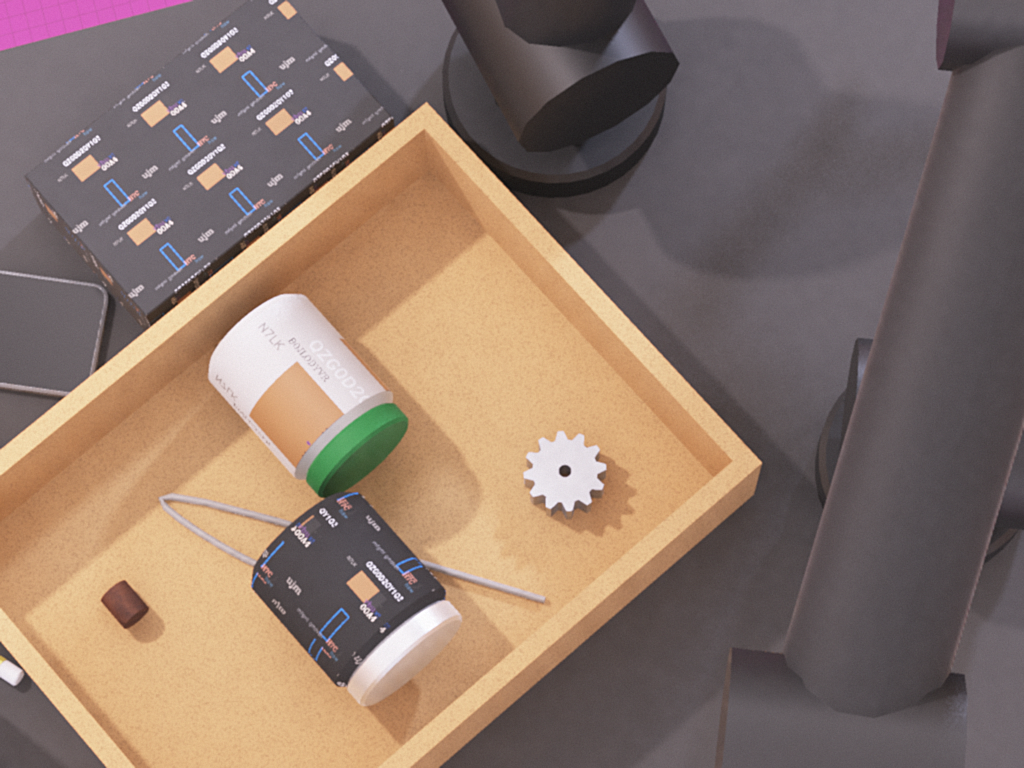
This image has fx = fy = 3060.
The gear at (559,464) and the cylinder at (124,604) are twenty-seven centimetres apart.
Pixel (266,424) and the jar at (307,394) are three centimetres apart.
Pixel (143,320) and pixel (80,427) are eight centimetres apart.
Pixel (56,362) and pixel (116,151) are fourteen centimetres apart.
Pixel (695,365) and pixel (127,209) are thirty-six centimetres apart.
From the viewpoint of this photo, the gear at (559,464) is one hundred eighty-four centimetres away.
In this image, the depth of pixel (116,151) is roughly one hundred eighty-five centimetres.
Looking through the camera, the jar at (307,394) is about one hundred eighty centimetres away.
